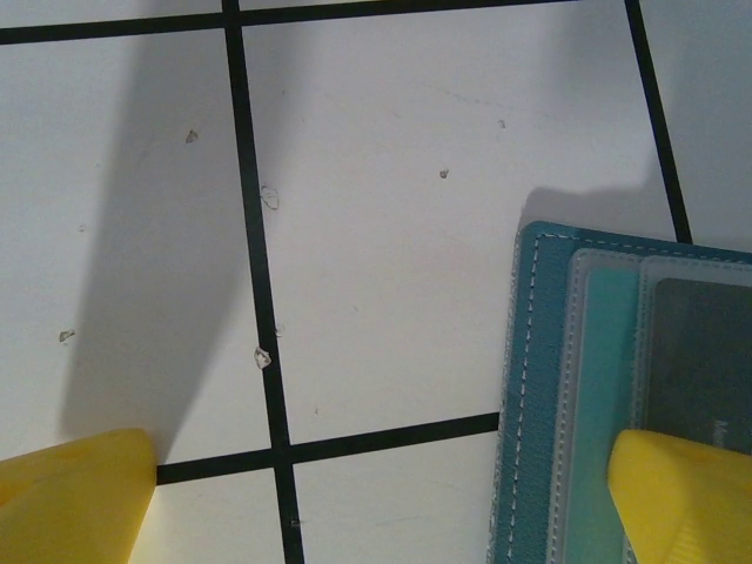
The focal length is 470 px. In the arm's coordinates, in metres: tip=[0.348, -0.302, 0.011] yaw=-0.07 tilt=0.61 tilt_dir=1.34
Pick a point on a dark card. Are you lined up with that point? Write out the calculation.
Dark card: at (700, 340)
Spot straight below the gripper: (377, 447)
Error right in the image ≈ 0.071 m
Error up in the image ≈ 0.023 m
Image right, in the arm's axes = (cos(yaw), sin(yaw)) = (cos(-0.07), sin(-0.07)) = (0.998, -0.070)
Image up, in the arm's axes = (-sin(yaw), cos(yaw)) = (0.070, 0.998)
Move = error right × image right + error up × image up = 0.071 × (0.998, -0.070) + 0.023 × (0.070, 0.998) = (0.072, 0.018) m
Target = tip + move = (0.348, -0.302) + (0.072, 0.018) = (0.420, -0.284) m
Distance to move = √(0.072² + 0.018²) = 0.074 m
Lined up (within 0.02 m)? 0.074 ≥ 0.02, so no
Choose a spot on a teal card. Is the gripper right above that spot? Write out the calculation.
Teal card: at (606, 357)
Spot straight below the gripper: (377, 447)
Error right in the image ≈ 0.050 m
Error up in the image ≈ 0.020 m
Image right, in the arm's axes = (cos(yaw), sin(yaw)) = (cos(-0.07), sin(-0.07)) = (0.998, -0.070)
Image up, in the arm's axes = (-sin(yaw), cos(yaw)) = (0.070, 0.998)
Move = error right × image right + error up × image up = 0.050 × (0.998, -0.070) + 0.020 × (0.070, 0.998) = (0.051, 0.016) m
Target = tip + move = (0.348, -0.302) + (0.051, 0.016) = (0.399, -0.286) m
Distance to move = √(0.051² + 0.016²) = 0.053 m
Lined up (within 0.02 m)? 0.053 ≥ 0.02, so no
